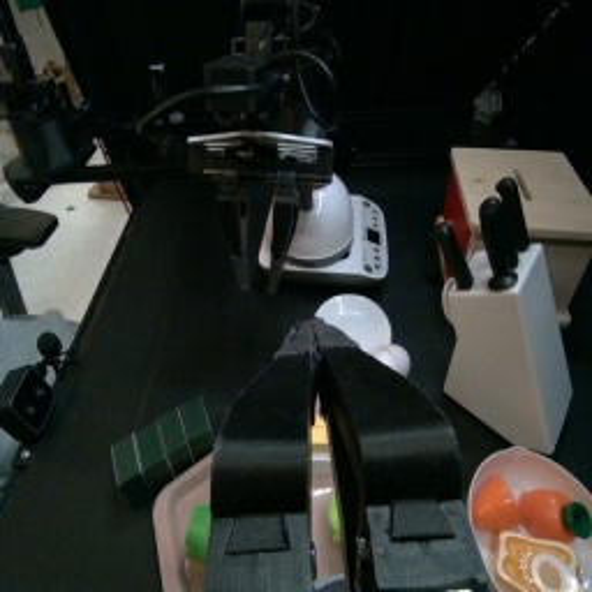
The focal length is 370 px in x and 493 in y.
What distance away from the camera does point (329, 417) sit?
0.120m

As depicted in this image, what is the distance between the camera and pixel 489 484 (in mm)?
319

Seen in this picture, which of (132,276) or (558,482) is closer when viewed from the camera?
(558,482)

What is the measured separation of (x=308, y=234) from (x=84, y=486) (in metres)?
0.327

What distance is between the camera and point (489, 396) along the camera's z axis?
0.355 m

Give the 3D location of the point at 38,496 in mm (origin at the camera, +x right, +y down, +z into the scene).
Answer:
(-258, 144, 360)

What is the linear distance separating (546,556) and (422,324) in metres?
0.224

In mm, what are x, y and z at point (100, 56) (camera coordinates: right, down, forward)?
(-435, -413, 802)

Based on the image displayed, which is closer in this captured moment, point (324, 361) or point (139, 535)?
point (324, 361)

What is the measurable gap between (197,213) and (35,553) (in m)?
0.440

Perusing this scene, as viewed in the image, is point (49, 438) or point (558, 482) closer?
point (558, 482)

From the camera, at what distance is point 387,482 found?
0.072 m

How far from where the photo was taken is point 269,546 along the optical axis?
0.069 meters

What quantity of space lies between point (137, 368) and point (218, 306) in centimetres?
12.0

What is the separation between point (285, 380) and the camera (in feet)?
0.318

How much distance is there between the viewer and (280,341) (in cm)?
46.3

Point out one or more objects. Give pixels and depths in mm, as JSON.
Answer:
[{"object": "bowl", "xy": [544, 521], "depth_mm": 294}]

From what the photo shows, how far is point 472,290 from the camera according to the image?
1.084ft
